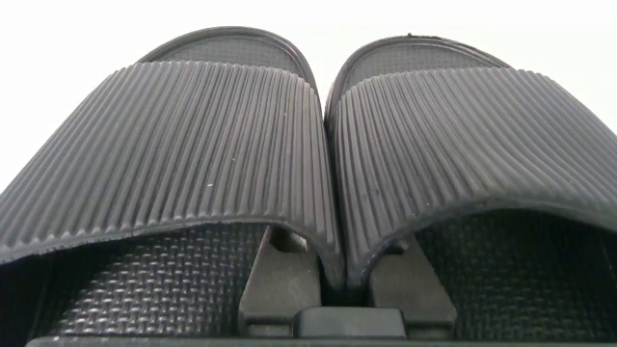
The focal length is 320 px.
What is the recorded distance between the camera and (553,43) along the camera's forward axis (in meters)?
0.258

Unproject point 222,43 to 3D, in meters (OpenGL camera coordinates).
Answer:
(-0.034, 0.051, -0.128)

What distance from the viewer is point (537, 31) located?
266mm

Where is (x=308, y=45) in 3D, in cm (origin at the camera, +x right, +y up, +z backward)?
(0.2, 10.5, -26.6)

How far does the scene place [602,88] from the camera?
23.3 cm

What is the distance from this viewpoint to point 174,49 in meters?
0.125

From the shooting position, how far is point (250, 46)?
128 millimetres

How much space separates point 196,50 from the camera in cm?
12.5

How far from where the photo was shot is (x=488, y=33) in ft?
0.872

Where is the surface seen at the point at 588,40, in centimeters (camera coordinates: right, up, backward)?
(23.2, 10.7, -26.0)

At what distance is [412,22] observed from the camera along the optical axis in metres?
0.274

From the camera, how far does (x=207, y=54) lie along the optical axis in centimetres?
12.4
